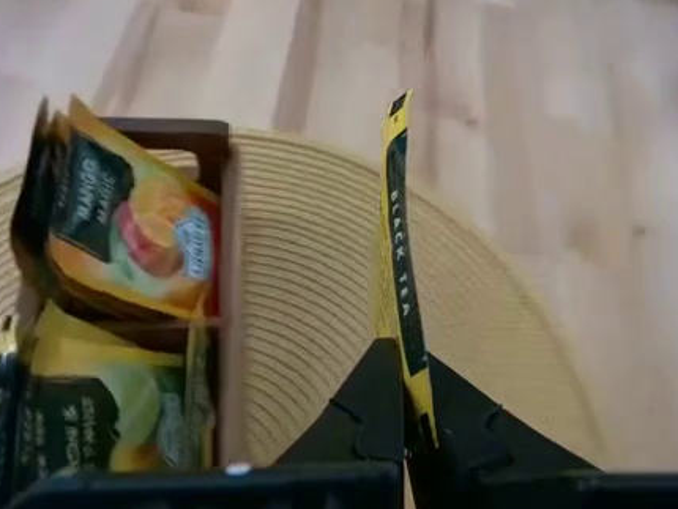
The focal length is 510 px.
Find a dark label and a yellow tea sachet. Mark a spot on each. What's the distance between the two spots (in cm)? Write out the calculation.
Dark label: at (93, 191), depth ≈ 16.9 cm
Yellow tea sachet: at (131, 241), depth ≈ 17.6 cm
Difference in the image plane ≈ 1.9 cm
Depth difference = 17.6 − 16.9 = 0.7 cm
Straight-line distance = √(difference in the image plane² + depth difference²) = √(1.9² + 0.7²) = 2.0 cm
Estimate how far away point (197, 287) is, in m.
0.192
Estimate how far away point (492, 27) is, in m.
0.367
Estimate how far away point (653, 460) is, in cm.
24.1
